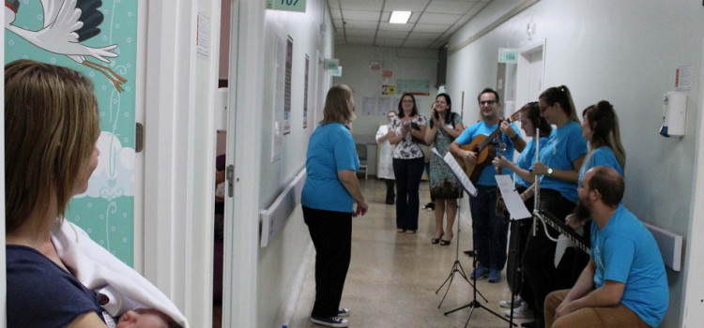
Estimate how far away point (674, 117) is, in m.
2.520
